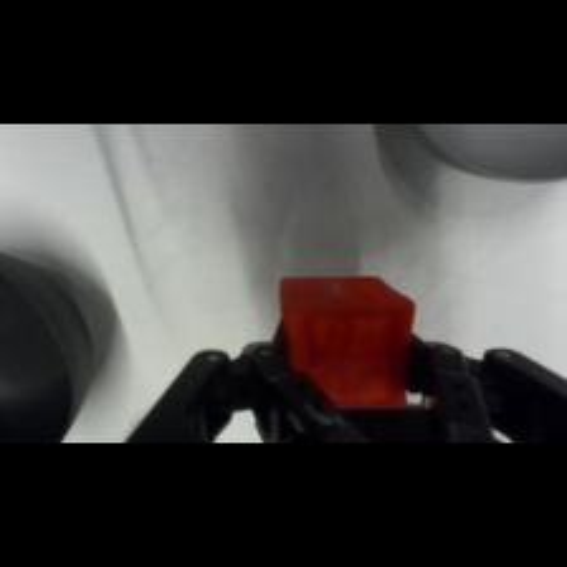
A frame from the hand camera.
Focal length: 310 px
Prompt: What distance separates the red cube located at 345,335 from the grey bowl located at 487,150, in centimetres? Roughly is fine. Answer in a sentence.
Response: Taking depth into account, the red cube located at 345,335 and the grey bowl located at 487,150 are 18 centimeters apart.

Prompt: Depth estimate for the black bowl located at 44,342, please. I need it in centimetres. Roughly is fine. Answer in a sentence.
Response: The z-distance from the camera to the black bowl located at 44,342 is 26 centimeters.

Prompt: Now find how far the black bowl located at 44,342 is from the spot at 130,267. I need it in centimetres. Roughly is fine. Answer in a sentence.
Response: As the crow flies, the spot at 130,267 to the black bowl located at 44,342 is 10 centimeters.

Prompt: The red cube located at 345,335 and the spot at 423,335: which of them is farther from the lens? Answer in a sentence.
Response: Ranking the red cube located at 345,335 and the spot at 423,335 by depth, the farther comes out as the spot at 423,335.

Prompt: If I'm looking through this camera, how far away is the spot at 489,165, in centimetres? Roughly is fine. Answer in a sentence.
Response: The distance from the camera to the spot at 489,165 is 20 centimeters.

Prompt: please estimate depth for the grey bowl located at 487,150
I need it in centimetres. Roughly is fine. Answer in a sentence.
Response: The estimated depth of the grey bowl located at 487,150 from the camera is 21 centimeters.

